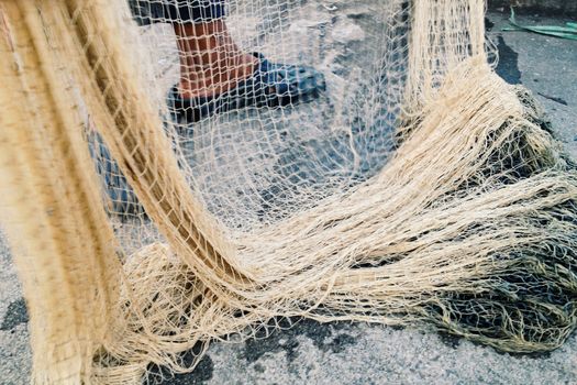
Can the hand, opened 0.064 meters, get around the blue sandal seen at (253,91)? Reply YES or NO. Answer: NO.
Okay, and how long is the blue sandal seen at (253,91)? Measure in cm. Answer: 27.0 centimeters.
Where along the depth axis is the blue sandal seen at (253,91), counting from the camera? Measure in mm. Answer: 1404 millimeters.
